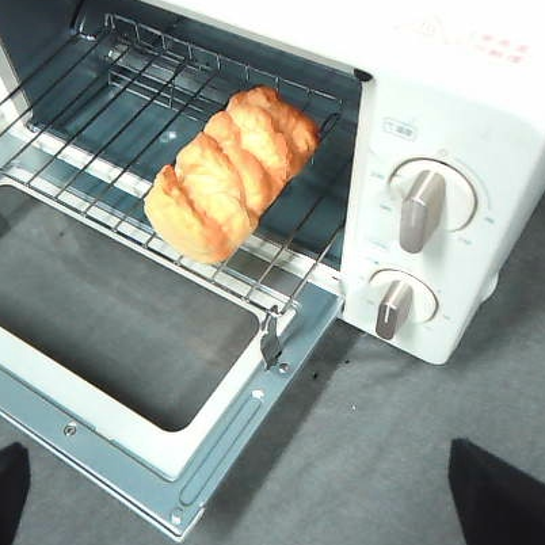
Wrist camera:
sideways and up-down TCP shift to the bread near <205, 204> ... left by 17 mm, up by 12 mm
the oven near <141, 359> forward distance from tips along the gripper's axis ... 258 mm
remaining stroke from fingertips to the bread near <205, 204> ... 206 mm
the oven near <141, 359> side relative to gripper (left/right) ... left
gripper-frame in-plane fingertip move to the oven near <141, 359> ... left by 64 mm, down by 101 mm
